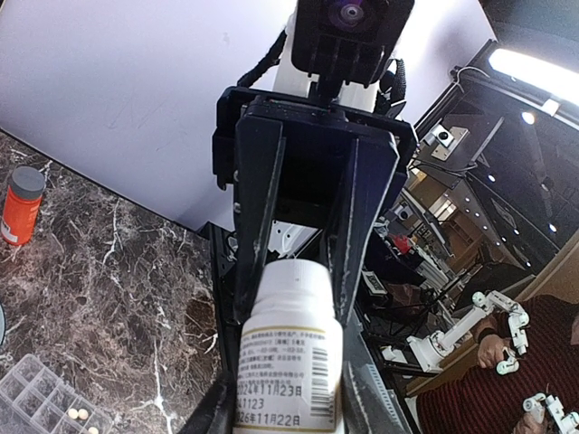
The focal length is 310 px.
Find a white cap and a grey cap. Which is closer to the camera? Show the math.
White cap: pixel (300, 276), depth ≈ 9.9 cm
Grey cap: pixel (27, 181), depth ≈ 30.8 cm
Comparison: 9.9 < 30.8
Closer to the camera: white cap
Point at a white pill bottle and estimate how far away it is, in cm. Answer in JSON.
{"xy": [290, 352], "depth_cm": 8.0}
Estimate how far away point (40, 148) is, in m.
0.558
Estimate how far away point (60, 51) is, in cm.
45.8
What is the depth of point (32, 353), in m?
0.260
